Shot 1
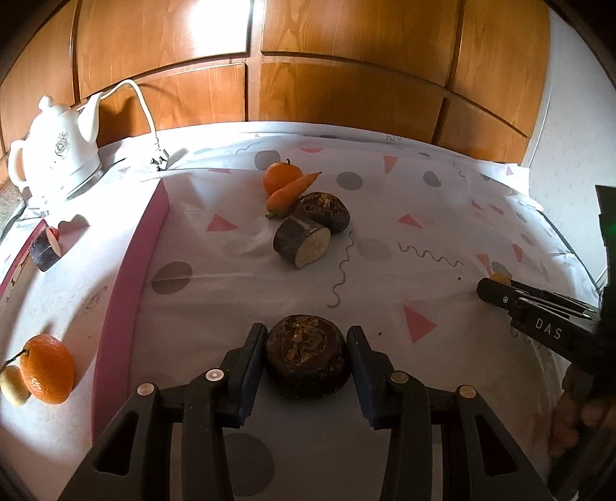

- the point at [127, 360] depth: 9.4 cm.
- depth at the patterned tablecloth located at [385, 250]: 18.5 cm.
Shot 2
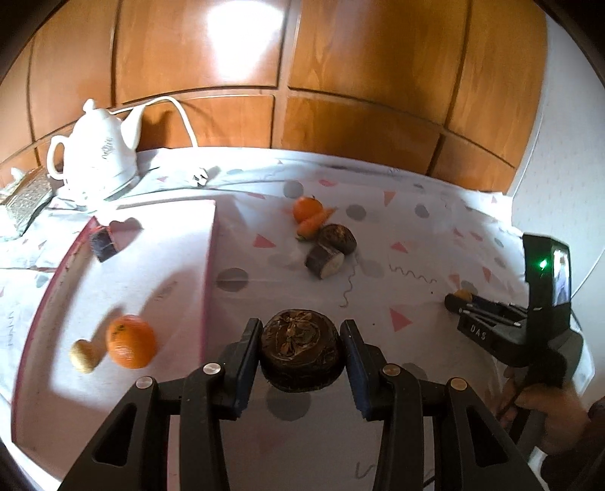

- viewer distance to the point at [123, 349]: 11.1 cm.
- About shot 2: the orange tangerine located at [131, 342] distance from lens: 11.5 cm.
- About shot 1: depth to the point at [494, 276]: 16.0 cm.
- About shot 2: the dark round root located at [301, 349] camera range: 9.5 cm.
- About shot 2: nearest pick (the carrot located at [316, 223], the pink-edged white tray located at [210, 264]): The pink-edged white tray.
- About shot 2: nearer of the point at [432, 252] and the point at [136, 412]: The point at [136, 412].
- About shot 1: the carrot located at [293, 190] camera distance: 19.1 cm.
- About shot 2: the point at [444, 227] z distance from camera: 36.0 cm.
